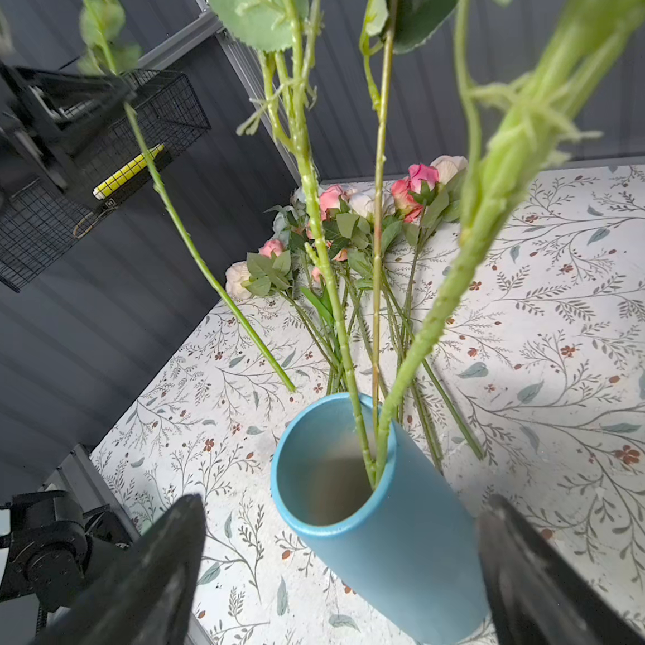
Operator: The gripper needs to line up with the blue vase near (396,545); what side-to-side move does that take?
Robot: right by 0.028 m
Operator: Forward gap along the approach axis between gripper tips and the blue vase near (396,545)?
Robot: 0.051 m
